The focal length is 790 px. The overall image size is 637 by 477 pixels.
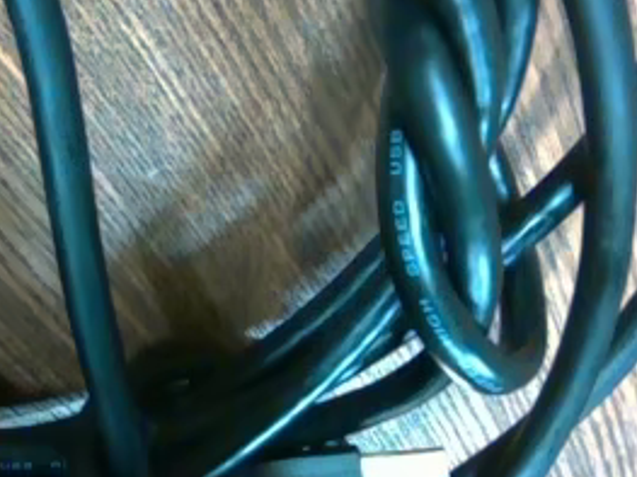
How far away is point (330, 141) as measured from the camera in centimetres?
11.7

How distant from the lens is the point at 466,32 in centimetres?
8.2

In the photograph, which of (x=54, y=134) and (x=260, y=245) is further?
(x=260, y=245)

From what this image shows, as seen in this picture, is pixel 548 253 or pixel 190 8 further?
pixel 548 253

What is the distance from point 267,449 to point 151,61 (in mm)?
54

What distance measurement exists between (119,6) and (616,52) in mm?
54

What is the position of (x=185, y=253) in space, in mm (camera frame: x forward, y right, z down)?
(112, -19, 2)

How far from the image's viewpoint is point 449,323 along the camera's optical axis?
89 millimetres

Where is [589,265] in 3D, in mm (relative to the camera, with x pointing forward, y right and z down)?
(102, 31, 3)

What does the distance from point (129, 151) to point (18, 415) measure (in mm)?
43

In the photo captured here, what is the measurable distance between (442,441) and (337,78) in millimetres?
78

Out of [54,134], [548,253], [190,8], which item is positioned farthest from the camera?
[548,253]

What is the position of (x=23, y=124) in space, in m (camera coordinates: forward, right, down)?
(0.093, -0.036, -0.014)

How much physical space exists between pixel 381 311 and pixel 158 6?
0.046m

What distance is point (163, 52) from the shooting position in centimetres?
9.9

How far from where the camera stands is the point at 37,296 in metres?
0.103

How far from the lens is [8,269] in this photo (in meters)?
0.100

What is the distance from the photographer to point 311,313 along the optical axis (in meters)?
0.102

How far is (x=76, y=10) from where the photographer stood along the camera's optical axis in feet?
0.300

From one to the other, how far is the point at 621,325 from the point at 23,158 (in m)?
0.080

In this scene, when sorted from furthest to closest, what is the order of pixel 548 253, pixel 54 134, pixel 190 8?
pixel 548 253 > pixel 190 8 > pixel 54 134

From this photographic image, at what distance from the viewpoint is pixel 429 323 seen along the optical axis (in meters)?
0.089
